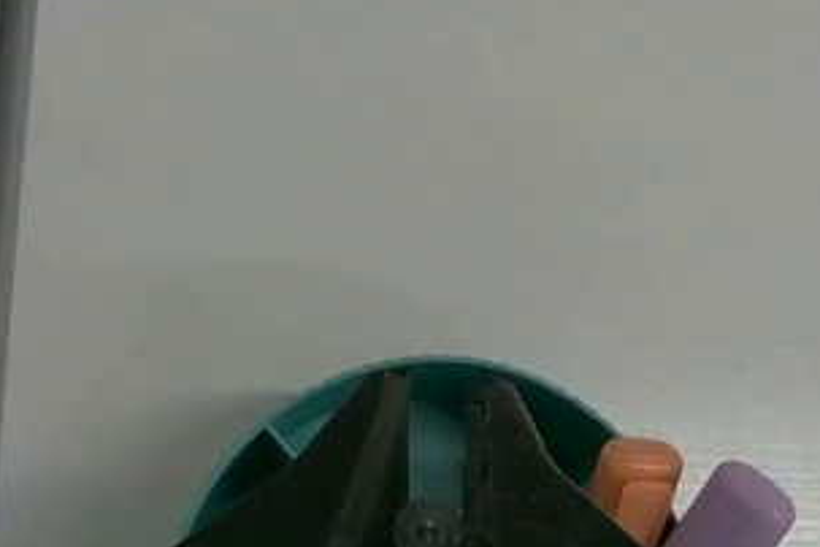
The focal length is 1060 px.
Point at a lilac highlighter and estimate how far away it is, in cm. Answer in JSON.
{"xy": [737, 515], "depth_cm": 26.9}
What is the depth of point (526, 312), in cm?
40.9
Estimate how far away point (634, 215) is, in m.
0.427
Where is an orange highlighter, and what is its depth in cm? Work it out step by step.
Location: (637, 475)
Edge pixels: (592, 476), (673, 500)
Apparent size = sqrt((673 - 592)^2 + (500 - 476)^2) = 84 px
Real size: about 2.2 cm
Distance = focal length * real size / apparent size = 1060 * 2.2 / 84 = 27.8 cm
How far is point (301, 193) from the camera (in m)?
0.403
